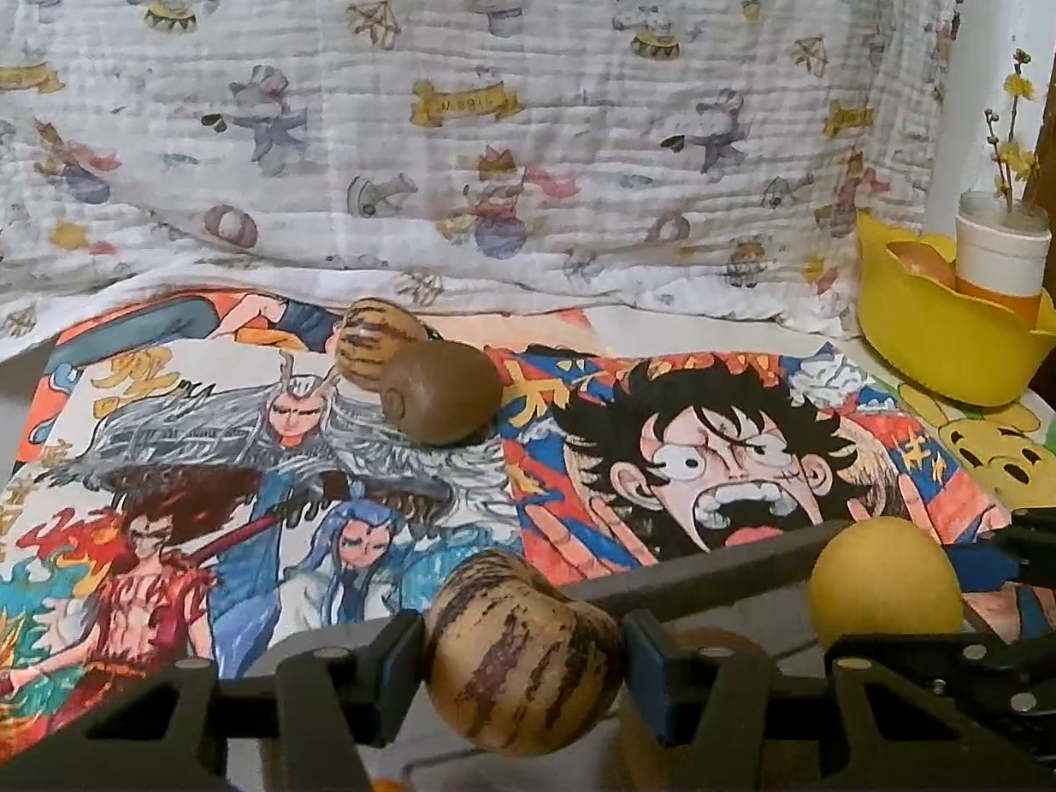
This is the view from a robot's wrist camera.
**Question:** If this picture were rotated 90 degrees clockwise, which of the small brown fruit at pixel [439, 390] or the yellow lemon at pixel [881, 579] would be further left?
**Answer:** the yellow lemon

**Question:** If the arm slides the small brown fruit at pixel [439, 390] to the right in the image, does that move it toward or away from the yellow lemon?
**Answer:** toward

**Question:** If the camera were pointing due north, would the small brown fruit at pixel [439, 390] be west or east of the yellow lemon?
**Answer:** west

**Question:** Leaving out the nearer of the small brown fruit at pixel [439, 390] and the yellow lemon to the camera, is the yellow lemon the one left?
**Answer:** no

